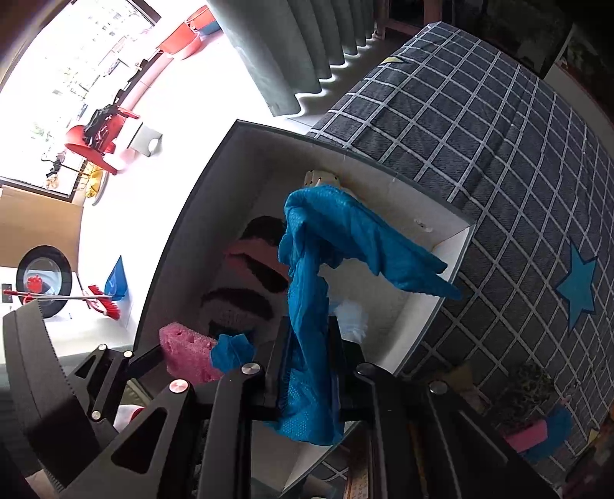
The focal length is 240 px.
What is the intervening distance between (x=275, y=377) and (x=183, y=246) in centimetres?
16.4

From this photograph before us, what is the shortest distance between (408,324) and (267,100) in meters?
0.94

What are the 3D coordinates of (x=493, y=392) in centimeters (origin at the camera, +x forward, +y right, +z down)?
(18.3, 21.6, 15.2)

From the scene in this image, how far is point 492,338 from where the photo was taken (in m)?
0.19

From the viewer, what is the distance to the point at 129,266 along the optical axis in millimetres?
1056

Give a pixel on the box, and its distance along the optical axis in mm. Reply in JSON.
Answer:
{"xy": [184, 215], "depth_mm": 174}

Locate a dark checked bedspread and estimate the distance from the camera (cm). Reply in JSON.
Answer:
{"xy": [480, 134], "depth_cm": 20.2}

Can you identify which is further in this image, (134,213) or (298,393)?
(134,213)

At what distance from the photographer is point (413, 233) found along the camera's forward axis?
8.33 inches

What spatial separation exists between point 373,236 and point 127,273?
1435 millimetres

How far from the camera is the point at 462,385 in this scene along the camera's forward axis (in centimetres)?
17.1

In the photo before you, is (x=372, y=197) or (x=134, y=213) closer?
(x=372, y=197)

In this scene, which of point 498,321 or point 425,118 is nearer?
point 498,321

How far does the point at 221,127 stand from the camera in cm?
96.7

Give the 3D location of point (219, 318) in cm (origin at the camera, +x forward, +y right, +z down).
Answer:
(21.5, -8.8, 5.5)

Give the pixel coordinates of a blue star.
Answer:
(576, 284)

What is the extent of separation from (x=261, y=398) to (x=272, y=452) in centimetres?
20.4

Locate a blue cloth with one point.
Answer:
[307,276]

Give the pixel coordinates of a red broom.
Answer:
(102, 301)

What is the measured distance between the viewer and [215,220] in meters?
0.21

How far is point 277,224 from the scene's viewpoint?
214mm

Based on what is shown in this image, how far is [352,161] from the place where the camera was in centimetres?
15.2
